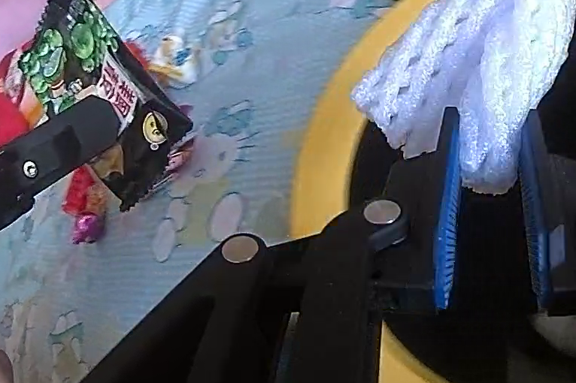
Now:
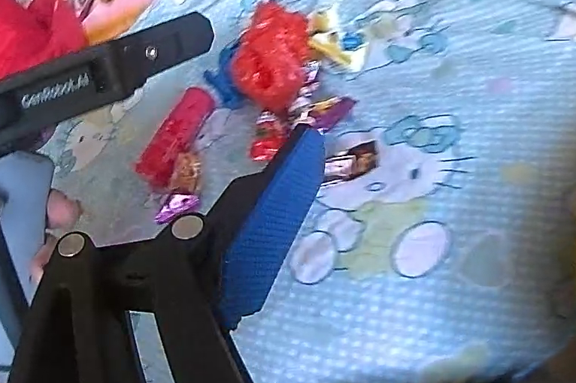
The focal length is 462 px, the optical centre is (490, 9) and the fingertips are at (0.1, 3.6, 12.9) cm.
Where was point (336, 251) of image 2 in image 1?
[175, 231]
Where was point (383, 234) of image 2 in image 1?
[201, 211]
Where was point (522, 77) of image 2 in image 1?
[300, 52]
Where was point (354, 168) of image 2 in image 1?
[183, 161]
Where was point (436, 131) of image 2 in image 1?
[237, 116]
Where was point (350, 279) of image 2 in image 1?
[184, 252]
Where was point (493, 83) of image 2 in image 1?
[279, 63]
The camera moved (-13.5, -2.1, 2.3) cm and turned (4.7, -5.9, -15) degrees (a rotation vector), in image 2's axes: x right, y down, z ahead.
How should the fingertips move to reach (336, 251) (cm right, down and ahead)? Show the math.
Match in image 1: (175, 231)
Lens distortion: too large to triangulate
Depth by eye ~ 21.6 cm
Right of the camera ~ -8.4 cm
Down from the camera ~ 13.1 cm
Offset = (right, down, depth) - fingertips = (-8.4, 13.1, 21.6) - (0.1, 3.6, 12.9) = (-8.5, 9.5, 8.7) cm
Would the fingertips close on that exact spot? no
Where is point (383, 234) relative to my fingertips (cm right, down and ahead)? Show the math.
Match in image 1: (201, 211)
Lens distortion: too large to triangulate
Depth by eye ~ 22.4 cm
Right of the camera ~ -5.8 cm
Down from the camera ~ 12.2 cm
Offset = (right, down, depth) - fingertips = (-5.8, 12.2, 22.4) - (0.1, 3.6, 12.9) = (-5.9, 8.6, 9.5) cm
Would the fingertips close on that exact spot? no
